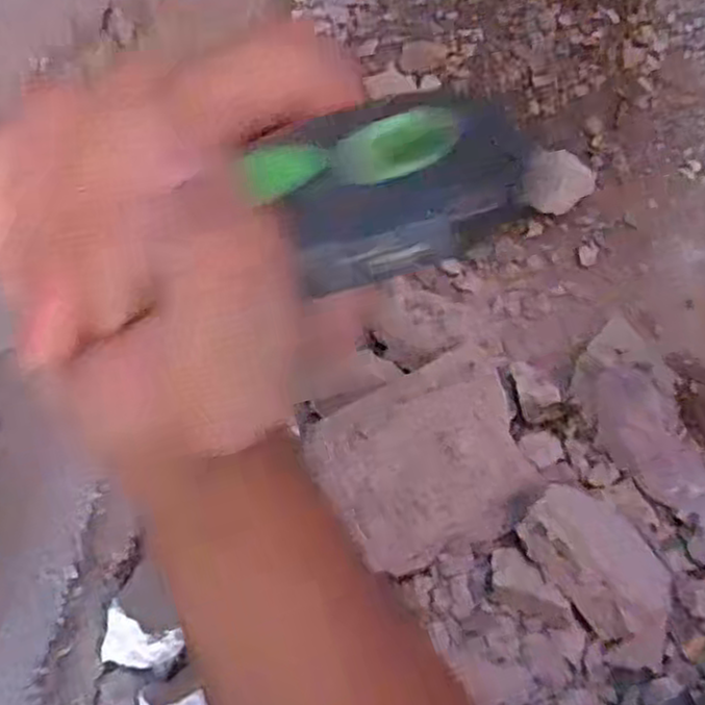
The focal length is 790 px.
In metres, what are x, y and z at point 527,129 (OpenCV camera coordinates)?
(0.191, -0.243, 0.828)

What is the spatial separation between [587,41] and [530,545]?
22.22 inches

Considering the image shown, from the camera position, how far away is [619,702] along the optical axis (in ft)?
2.029

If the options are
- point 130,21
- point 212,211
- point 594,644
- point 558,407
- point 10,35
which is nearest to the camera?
point 212,211

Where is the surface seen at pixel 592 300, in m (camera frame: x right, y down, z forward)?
(0.237, -0.051, 0.760)

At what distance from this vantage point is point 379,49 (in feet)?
2.816

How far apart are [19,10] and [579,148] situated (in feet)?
1.976

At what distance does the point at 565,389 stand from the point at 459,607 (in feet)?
0.670

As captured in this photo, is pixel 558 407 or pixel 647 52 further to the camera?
pixel 647 52

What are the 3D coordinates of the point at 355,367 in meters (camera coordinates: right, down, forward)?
(0.004, 0.011, 0.683)

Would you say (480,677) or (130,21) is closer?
(130,21)

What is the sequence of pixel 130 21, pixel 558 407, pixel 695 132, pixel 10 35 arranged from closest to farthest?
pixel 10 35
pixel 130 21
pixel 558 407
pixel 695 132

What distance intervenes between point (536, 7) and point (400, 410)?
52.2 centimetres

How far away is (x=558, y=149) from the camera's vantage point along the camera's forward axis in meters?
0.807

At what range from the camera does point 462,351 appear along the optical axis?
0.705 metres

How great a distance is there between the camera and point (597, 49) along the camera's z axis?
0.847 meters

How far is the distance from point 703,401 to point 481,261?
24.6 centimetres

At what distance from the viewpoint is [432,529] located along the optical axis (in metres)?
0.651

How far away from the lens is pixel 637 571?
64.7 centimetres

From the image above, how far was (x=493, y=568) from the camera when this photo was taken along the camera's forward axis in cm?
65.2

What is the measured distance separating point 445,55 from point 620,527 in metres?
0.530

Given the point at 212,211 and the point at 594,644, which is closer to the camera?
the point at 212,211

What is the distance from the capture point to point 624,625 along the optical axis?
0.624m
